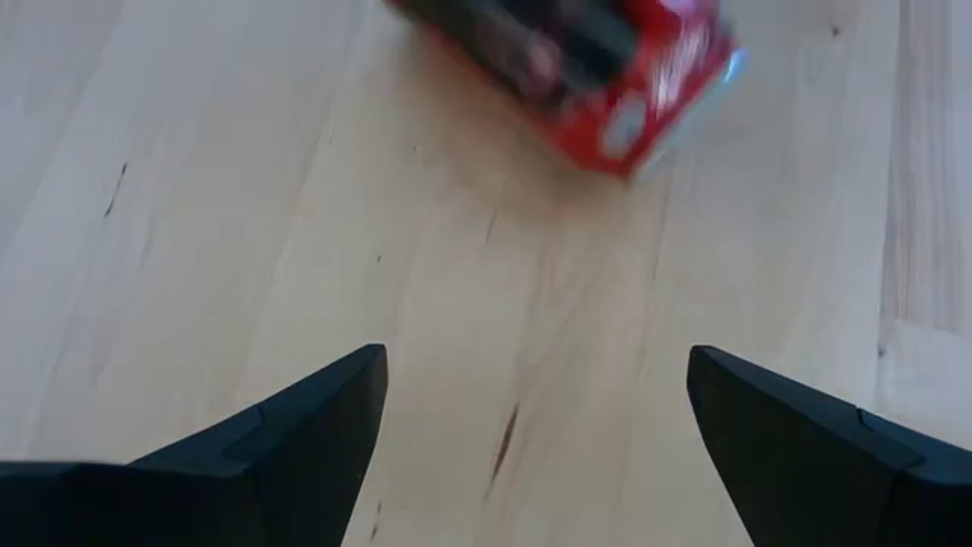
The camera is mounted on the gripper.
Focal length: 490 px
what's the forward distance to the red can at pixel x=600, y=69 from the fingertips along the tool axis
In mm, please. 68 mm
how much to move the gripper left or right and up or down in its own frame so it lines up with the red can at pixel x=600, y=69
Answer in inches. right: 0.9 in and up: 2.5 in
